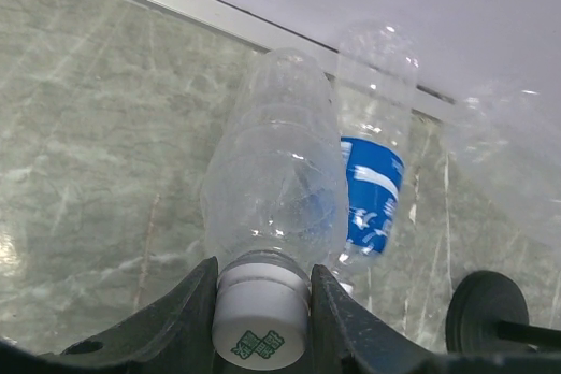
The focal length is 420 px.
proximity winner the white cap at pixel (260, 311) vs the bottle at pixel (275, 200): white cap
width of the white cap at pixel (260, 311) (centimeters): 2.8
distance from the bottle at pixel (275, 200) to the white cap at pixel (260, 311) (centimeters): 4.7
